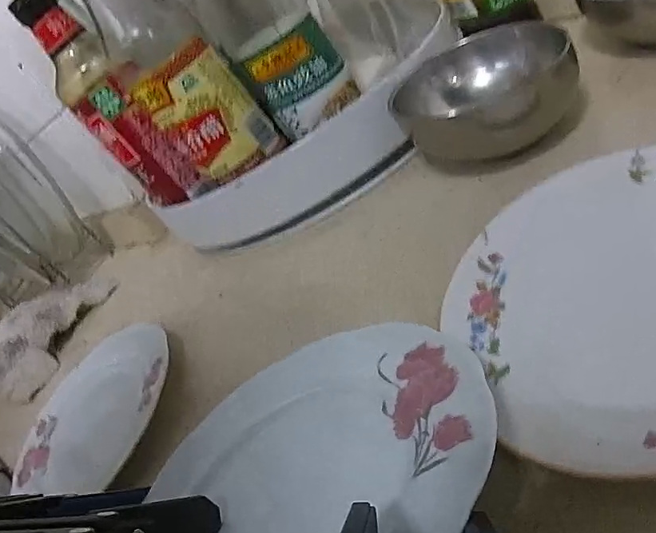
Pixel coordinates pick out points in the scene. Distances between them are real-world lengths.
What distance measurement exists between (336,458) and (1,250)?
1.657 ft

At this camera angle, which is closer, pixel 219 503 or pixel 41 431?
pixel 219 503

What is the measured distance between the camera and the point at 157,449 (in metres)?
0.33

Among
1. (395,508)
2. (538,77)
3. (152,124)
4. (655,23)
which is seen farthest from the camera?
(152,124)

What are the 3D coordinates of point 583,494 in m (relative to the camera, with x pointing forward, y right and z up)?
(0.172, 0.083, -0.073)

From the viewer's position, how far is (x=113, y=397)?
397mm

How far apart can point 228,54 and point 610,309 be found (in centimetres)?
28.8

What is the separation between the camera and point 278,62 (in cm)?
37.2

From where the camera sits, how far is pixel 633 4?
0.32 metres

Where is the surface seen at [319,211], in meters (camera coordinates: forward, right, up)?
(0.412, -0.006, 0.038)

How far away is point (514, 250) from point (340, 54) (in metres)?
0.22

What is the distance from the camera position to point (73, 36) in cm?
38.1

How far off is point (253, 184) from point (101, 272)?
340 millimetres

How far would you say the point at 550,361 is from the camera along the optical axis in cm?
20.9

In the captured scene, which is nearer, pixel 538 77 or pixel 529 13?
pixel 538 77

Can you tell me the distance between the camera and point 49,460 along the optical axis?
395 mm

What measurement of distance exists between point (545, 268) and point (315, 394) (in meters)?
0.12

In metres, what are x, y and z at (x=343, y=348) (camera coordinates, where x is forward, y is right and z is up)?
(0.205, 0.005, -0.028)

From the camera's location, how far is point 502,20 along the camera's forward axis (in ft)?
1.44

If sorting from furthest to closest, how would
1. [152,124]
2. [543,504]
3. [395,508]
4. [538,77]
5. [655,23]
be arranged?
[152,124] → [655,23] → [538,77] → [543,504] → [395,508]

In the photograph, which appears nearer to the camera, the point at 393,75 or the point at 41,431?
the point at 393,75

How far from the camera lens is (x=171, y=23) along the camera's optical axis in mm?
352

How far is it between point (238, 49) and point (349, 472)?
296 mm
